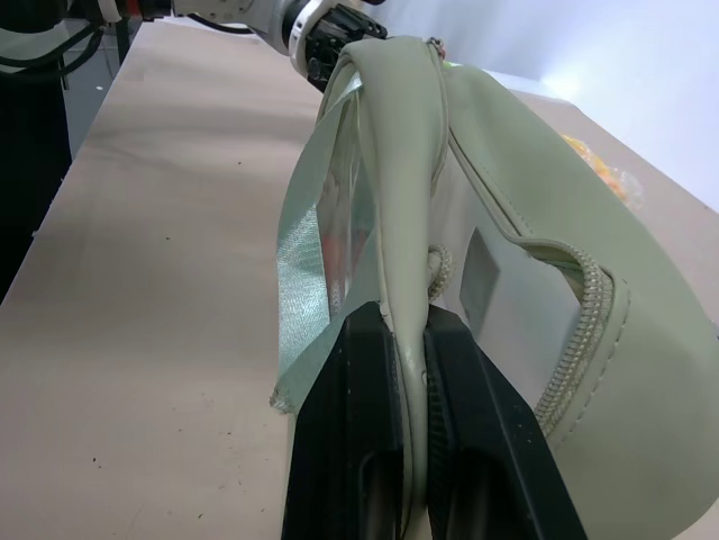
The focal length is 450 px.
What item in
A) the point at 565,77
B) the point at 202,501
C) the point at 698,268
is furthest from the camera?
the point at 565,77

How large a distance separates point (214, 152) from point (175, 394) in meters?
0.243

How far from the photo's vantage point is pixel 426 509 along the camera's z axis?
6.7 centimetres

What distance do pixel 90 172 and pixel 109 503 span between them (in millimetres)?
243

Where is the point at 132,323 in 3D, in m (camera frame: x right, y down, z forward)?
(-0.118, 0.028, 0.235)

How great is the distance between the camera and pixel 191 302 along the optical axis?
254 millimetres

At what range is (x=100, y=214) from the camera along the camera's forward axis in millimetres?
293

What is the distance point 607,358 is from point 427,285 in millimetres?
34

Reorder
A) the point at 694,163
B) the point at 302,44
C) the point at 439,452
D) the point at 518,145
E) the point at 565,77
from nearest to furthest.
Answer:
the point at 439,452 → the point at 518,145 → the point at 302,44 → the point at 694,163 → the point at 565,77

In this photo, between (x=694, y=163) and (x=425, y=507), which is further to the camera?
(x=694, y=163)

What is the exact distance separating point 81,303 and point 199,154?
184 millimetres

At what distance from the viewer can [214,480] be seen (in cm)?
18.7

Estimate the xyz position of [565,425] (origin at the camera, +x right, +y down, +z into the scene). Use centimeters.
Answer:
(3.7, 2.7, 7.7)

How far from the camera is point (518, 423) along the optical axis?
0.062 metres

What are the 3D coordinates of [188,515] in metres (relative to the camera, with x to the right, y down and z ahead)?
(-0.066, 0.097, 0.174)

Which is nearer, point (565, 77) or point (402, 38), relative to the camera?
point (402, 38)

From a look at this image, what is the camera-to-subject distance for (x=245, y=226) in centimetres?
31.9

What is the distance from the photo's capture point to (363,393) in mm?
64

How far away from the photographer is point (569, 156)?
0.388 ft

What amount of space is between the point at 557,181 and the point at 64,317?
237mm

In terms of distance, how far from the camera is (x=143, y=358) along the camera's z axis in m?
0.221

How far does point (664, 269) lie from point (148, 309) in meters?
0.235
